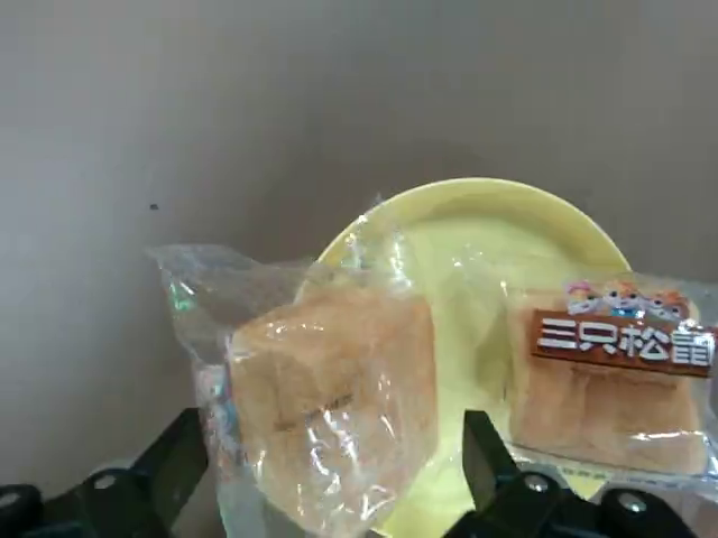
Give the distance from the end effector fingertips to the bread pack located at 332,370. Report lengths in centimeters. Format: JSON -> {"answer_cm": 2.6}
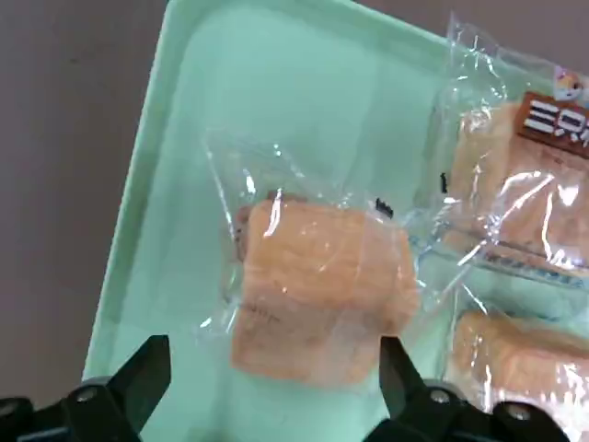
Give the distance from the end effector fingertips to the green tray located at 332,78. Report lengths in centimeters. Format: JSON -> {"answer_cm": 13.1}
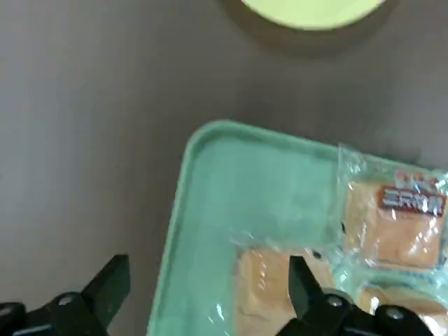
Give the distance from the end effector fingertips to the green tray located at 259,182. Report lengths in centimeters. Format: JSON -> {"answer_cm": 11.0}
